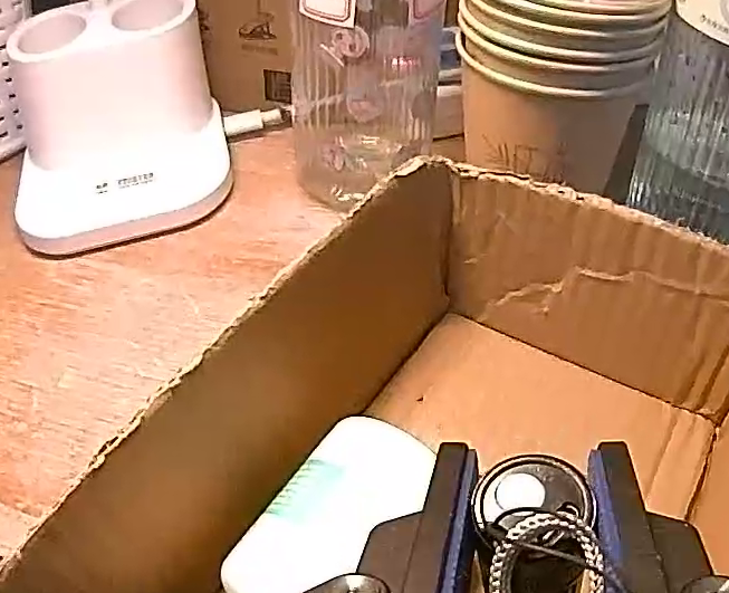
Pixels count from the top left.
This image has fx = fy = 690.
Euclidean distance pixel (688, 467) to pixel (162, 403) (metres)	0.155
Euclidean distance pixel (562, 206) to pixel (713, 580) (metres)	0.139
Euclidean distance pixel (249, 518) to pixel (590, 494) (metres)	0.113
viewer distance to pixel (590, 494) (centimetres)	10.4
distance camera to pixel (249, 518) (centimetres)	18.7
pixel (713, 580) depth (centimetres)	7.4
